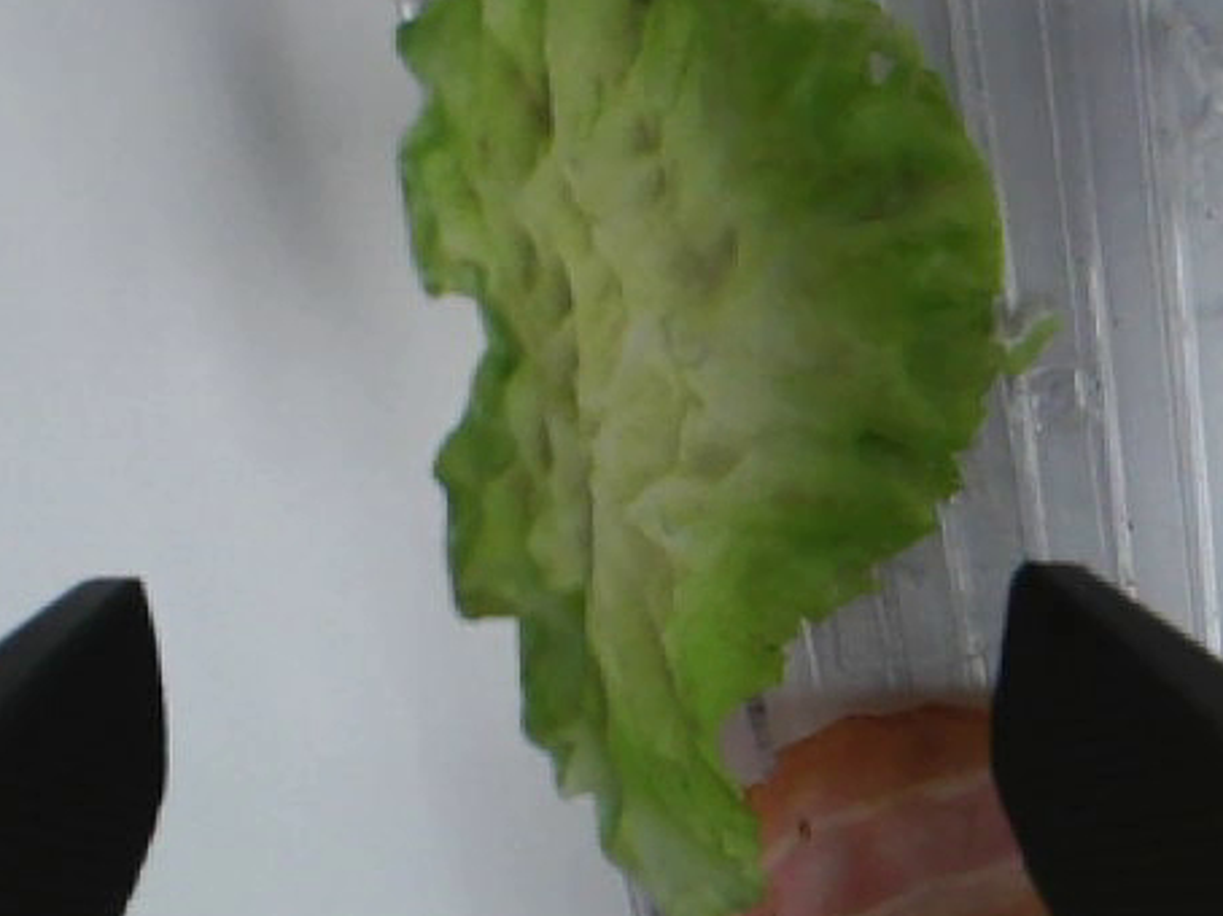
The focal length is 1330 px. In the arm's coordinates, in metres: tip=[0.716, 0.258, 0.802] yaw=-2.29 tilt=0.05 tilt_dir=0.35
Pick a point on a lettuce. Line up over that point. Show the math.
Lettuce: at (704, 375)
Where the gripper would land: (573, 665)
Gap right in the image ≈ 0.015 m
Gap up in the image ≈ 0.008 m
Image right, in the arm's axes = (cos(yaw), sin(yaw)) = (cos(-2.29), sin(-2.29)) = (-0.659, -0.752)
Image up, in the arm's axes = (-sin(yaw), cos(yaw)) = (0.752, -0.659)
Move = gap right × image right + gap up × image up = 0.015 × (-0.659, -0.752) + 0.008 × (0.752, -0.659) = (-0.004, -0.017) m
Goal = tip + move = (0.716, 0.258) + (-0.004, -0.017) = (0.712, 0.241) m
Distance to move = √((-0.004)² + (-0.017)²) = 0.017 m
Lined up before moving (within 0.02 m)? 0.017 < 0.02, so yes
